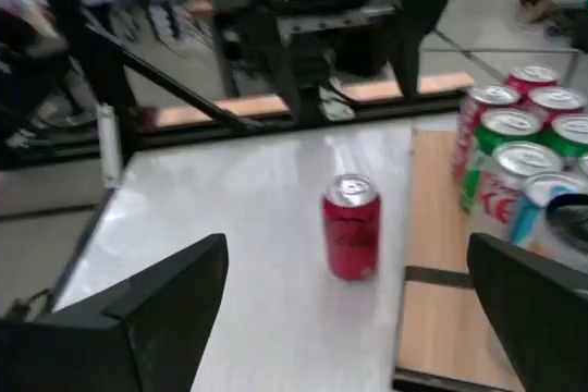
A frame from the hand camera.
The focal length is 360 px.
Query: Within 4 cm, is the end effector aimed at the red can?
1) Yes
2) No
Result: 2) No
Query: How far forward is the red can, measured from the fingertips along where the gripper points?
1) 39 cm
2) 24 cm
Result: 2) 24 cm
